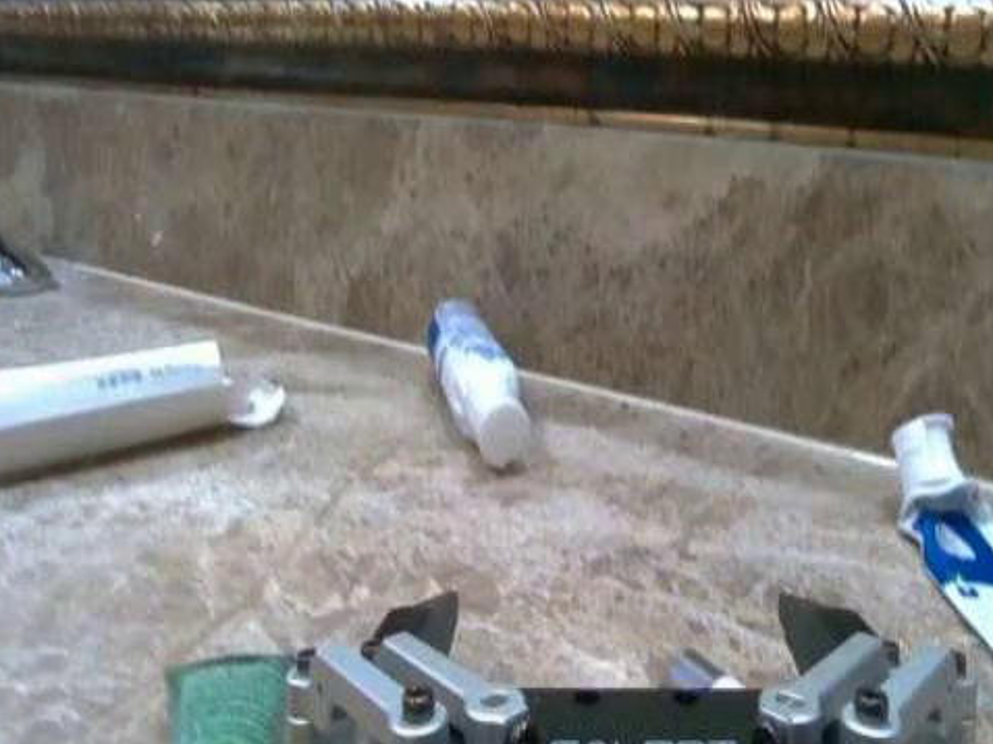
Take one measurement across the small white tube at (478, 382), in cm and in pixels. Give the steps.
True size ≈ 4.2 cm
Edges: (445, 396), (514, 368)
Apparent size = √((514 − 445)² + (396 − 368)²) = 74 px
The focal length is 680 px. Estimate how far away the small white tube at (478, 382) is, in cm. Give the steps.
Distance from the camera = focal length × true size ÷ apparent size = 680 × 4.2 ÷ 74 = 38.6 cm
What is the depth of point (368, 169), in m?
0.48
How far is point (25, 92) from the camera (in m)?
0.62
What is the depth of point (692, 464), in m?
0.36
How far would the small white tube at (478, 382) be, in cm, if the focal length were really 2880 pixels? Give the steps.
Distance from the camera = focal length × true size ÷ apparent size = 2880 × 4.2 ÷ 74 = 163.5 cm
